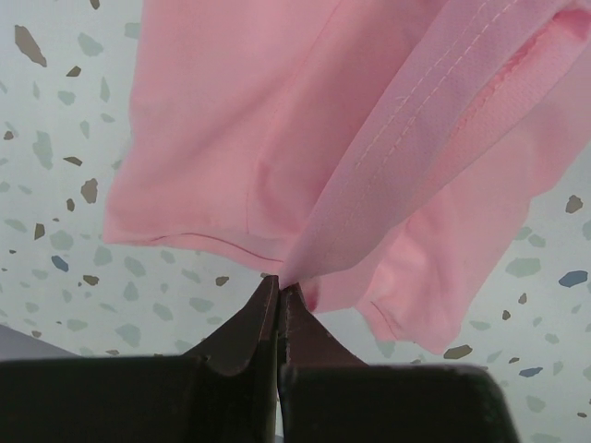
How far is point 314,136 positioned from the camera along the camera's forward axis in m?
0.203

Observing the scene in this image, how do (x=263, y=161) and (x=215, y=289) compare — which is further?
(x=215, y=289)

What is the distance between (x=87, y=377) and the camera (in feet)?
0.106

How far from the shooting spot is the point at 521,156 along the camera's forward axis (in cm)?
18.5

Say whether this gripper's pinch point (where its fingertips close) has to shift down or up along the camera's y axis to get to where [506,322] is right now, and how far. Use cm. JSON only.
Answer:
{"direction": "down", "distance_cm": 4.3}

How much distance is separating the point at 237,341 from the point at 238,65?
0.157 meters

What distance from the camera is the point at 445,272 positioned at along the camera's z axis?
21.9cm

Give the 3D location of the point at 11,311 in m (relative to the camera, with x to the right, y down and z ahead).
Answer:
(-0.261, 0.078, 0.321)

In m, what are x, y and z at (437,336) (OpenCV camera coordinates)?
(0.091, 0.075, 0.239)

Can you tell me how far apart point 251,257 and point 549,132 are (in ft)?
0.617

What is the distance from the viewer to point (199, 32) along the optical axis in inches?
7.32

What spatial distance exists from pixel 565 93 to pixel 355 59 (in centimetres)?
10.0

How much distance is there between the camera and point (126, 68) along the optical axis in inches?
7.90

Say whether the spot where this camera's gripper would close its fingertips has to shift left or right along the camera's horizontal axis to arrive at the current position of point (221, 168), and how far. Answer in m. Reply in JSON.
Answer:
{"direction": "left", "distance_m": 0.041}

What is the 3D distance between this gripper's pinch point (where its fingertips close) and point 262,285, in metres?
0.019

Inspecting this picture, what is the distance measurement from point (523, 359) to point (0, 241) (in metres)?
0.408

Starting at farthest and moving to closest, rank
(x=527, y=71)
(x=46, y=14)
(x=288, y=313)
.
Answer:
(x=46, y=14), (x=527, y=71), (x=288, y=313)

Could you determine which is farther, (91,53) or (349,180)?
(91,53)

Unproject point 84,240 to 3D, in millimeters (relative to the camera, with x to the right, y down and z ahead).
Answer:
(-162, 12, 267)

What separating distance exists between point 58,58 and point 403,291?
248 millimetres

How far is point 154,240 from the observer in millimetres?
243

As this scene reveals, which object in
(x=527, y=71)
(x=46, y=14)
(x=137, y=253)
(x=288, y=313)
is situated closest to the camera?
(x=288, y=313)

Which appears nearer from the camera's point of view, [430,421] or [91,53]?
[430,421]

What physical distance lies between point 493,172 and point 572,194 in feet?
0.164

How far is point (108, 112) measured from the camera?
0.215 meters

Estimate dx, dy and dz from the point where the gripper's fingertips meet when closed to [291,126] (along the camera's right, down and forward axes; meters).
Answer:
(0.002, -0.079, 0.054)

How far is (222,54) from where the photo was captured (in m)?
0.190
